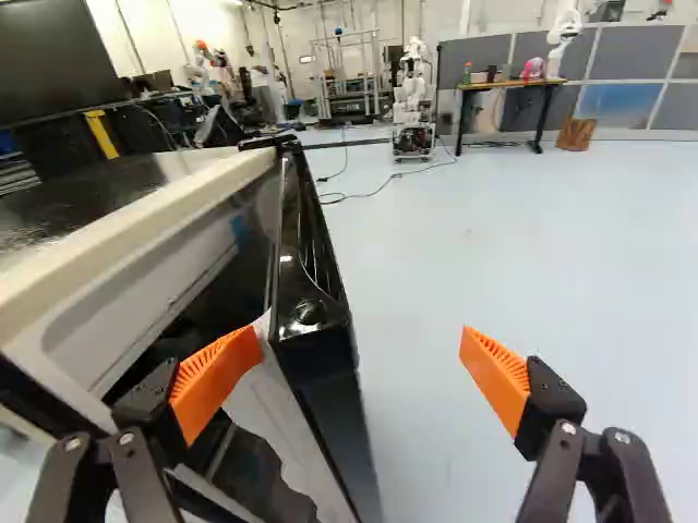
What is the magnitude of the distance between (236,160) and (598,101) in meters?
4.332

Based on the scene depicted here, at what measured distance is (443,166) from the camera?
2920 mm

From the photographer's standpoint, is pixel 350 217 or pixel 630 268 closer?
pixel 630 268

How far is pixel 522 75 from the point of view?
2.842 metres

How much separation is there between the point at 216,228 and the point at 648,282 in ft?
6.093

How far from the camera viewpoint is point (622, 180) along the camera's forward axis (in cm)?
221.7

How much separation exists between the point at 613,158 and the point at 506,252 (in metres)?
2.361

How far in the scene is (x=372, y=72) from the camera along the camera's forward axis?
5835mm

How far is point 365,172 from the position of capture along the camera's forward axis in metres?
2.998

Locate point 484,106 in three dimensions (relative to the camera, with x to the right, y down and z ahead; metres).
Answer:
(1.581, -2.118, 3.266)

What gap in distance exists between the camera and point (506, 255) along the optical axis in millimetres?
1509

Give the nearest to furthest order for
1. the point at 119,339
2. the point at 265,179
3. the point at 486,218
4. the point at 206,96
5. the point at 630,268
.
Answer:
the point at 119,339 → the point at 265,179 → the point at 630,268 → the point at 486,218 → the point at 206,96

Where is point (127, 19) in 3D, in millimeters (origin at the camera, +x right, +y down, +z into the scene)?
(-4269, -4664, 4469)

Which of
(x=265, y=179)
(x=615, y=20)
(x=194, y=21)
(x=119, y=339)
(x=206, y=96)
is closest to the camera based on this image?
(x=119, y=339)

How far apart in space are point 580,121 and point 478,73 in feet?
4.097

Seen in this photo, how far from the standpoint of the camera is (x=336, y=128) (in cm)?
558.4

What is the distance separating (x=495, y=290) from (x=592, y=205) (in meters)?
1.371

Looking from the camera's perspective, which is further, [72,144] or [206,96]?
[206,96]

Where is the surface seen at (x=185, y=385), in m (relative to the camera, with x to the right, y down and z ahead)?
(-0.080, 0.051, 0.118)

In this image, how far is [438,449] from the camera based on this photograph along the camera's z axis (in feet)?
2.444

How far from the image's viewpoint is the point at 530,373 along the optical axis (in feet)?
0.423

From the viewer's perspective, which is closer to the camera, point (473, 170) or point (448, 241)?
point (448, 241)

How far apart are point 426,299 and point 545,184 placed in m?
1.890
